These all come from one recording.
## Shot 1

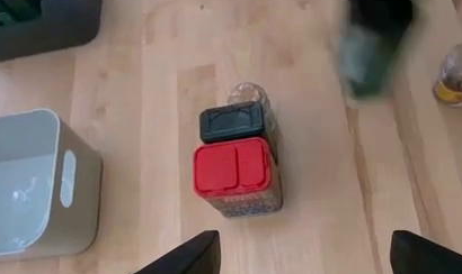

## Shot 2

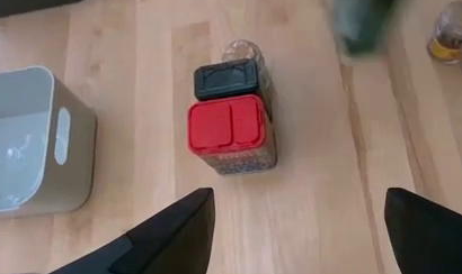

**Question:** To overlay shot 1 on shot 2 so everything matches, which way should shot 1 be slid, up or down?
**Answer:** Up.

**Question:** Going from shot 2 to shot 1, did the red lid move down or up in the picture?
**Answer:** Down.

